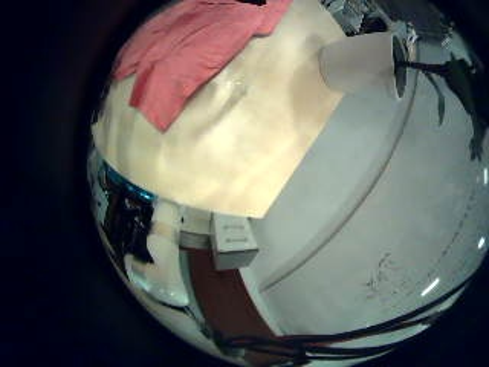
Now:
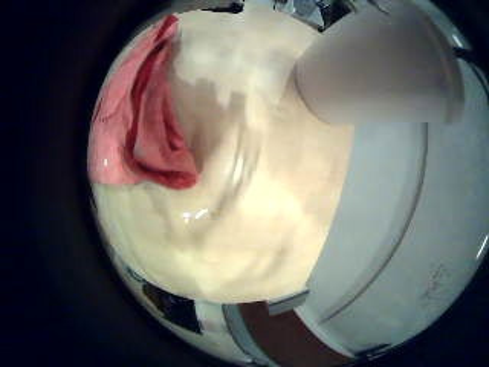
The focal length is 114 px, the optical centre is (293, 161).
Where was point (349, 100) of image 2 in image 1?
[341, 70]
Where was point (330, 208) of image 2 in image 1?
[309, 140]
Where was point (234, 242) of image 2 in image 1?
[244, 122]
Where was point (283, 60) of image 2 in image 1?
[318, 42]
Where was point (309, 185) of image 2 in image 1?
[303, 112]
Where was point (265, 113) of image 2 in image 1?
[298, 60]
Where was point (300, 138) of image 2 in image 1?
[309, 82]
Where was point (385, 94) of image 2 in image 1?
[357, 71]
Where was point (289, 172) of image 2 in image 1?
[296, 95]
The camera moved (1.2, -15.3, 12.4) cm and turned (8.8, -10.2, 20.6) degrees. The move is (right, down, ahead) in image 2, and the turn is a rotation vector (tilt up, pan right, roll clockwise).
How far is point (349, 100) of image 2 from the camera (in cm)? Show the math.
Match in image 1: (341, 70)
Lens distortion: too large to triangulate
Depth by eye ≈ 12.0 cm
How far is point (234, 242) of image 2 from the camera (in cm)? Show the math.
Match in image 1: (244, 122)
Lens distortion: too large to triangulate
Depth by eye ≈ 15.6 cm
